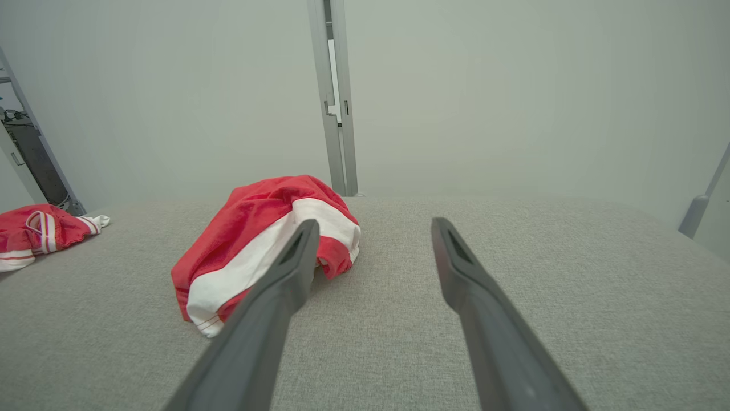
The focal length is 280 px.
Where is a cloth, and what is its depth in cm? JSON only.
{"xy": [231, 254], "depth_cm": 25.2}
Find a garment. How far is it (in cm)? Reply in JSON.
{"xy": [49, 230], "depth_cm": 40.3}
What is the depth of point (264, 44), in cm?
68.2
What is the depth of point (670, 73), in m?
0.596
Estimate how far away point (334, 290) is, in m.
0.290
